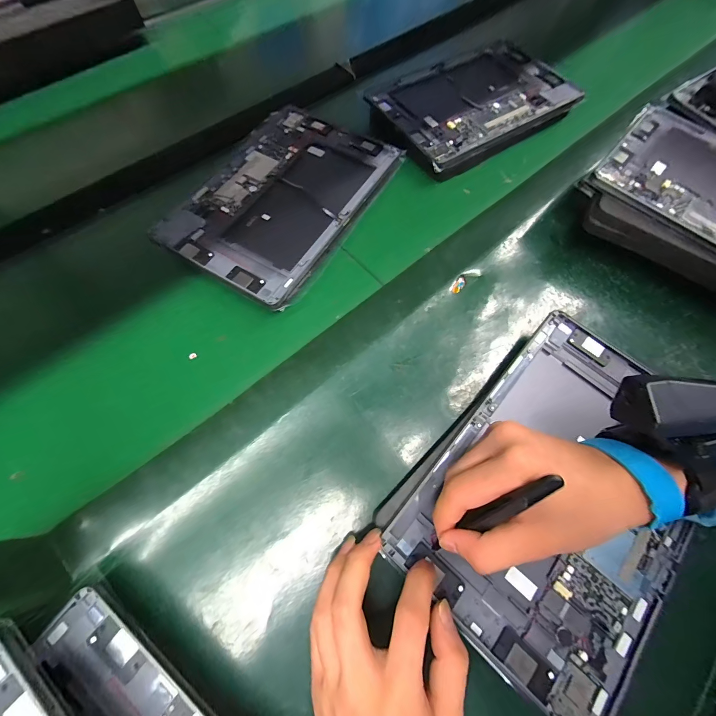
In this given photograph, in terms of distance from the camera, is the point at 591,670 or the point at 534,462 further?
the point at 591,670

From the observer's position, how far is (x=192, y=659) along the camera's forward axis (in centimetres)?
22.0

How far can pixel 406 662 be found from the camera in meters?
0.17

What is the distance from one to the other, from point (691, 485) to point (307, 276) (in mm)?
315

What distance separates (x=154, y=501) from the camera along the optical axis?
25.1 cm

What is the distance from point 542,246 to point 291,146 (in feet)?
1.05

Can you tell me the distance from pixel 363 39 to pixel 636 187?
5.090 feet

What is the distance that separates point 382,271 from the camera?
346 mm

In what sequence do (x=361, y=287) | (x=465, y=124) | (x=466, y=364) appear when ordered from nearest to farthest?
(x=466, y=364) < (x=361, y=287) < (x=465, y=124)

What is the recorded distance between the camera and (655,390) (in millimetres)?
170

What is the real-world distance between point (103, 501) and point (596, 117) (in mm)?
738

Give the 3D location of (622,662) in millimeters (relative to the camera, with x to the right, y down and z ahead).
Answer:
(170, 196, 204)

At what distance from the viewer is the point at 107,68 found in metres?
0.52

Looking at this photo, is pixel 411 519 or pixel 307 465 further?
pixel 307 465

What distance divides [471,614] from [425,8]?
1784 mm

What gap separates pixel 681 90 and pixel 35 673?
79.9 centimetres

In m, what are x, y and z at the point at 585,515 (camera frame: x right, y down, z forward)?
(0.126, 0.087, 0.175)

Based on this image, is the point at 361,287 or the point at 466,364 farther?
the point at 361,287

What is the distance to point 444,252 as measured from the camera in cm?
35.0

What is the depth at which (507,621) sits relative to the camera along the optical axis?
0.21m

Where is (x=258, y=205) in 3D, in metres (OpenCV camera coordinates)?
(-0.110, -0.168, 0.350)

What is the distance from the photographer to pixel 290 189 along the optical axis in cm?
36.0

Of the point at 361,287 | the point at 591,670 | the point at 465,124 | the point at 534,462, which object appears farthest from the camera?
the point at 465,124
